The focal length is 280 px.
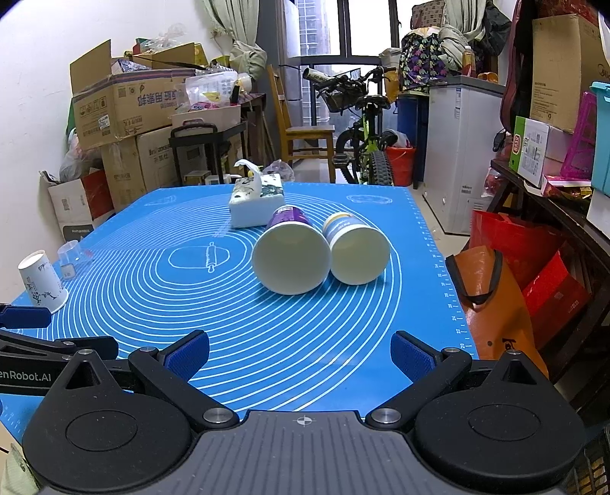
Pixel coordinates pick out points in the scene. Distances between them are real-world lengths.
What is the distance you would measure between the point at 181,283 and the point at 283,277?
0.448 ft

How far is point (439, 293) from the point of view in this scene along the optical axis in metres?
0.293

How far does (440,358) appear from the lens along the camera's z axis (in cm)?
8.7

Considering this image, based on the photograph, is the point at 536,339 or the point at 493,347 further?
the point at 536,339

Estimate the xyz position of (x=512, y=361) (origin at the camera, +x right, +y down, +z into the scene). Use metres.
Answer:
(0.068, 0.031, 0.072)

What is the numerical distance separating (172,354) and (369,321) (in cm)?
20.4

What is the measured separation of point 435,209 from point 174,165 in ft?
4.526

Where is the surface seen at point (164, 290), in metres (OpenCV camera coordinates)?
(-0.171, 0.028, 0.319)

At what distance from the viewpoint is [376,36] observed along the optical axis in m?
2.103

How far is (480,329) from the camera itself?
1.638 ft

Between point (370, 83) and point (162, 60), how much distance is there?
39.65 inches

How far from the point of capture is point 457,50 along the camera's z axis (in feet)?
3.637

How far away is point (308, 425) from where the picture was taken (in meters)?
0.054

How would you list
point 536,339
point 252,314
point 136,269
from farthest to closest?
1. point 536,339
2. point 136,269
3. point 252,314

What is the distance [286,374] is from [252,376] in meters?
0.027

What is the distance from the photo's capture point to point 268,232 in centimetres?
27.1

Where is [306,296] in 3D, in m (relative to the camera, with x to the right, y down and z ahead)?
(0.002, 0.031, 0.302)

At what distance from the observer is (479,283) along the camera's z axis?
569 mm

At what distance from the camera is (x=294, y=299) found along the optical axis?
298mm

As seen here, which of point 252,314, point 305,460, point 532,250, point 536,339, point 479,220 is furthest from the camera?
point 479,220

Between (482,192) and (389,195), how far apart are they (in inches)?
36.57

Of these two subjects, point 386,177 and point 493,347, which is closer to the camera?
point 493,347

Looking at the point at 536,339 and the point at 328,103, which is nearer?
the point at 536,339
